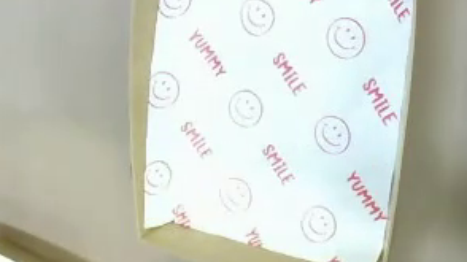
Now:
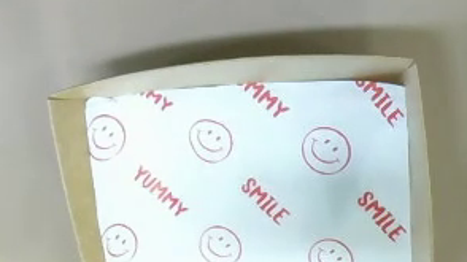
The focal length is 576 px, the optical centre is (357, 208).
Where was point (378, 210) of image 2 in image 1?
[378, 96]
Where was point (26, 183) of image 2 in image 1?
[101, 34]
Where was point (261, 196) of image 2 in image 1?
[286, 69]
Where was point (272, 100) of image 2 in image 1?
out of view
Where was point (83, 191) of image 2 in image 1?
[145, 38]
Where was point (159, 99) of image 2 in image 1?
out of view
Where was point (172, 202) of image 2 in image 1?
[215, 64]
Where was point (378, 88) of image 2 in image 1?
out of view
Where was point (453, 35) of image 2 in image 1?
out of view
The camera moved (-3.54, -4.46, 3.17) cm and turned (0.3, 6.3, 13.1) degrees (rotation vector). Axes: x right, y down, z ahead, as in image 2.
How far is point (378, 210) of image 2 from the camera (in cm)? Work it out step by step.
Match in image 1: (378, 96)
Lens distortion: small
Corrected for the turn = (378, 96) rotated by (-0.3, -6.3, -13.1) degrees = (289, 104)
Parallax in y = 104 − 210 = -106 px
Pixels from centre = 104 − 208 = -104 px
Depth = (focal length × move down − pixels from centre × move ahead) / parallax = (576 × (-4.46) − (-104) × 3.17) / (-106) = (-2568.96 − (-329.68)) / (-106) = -2239.28 / (-106) = 21.1 cm
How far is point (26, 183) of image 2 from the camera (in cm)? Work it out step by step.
Match in image 1: (101, 34)
Lens distortion: too large to triangulate
Estimated depth ≈ 23.4 cm
